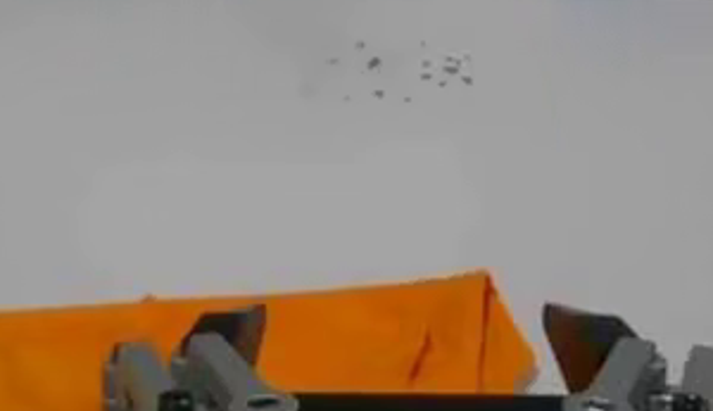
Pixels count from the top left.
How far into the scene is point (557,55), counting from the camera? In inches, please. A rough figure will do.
22
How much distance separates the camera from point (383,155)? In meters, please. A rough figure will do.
0.47
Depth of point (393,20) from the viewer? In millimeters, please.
608
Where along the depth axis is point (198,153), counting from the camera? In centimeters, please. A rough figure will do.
47
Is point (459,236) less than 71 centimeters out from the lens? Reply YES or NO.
YES.
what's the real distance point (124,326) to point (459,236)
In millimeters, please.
171
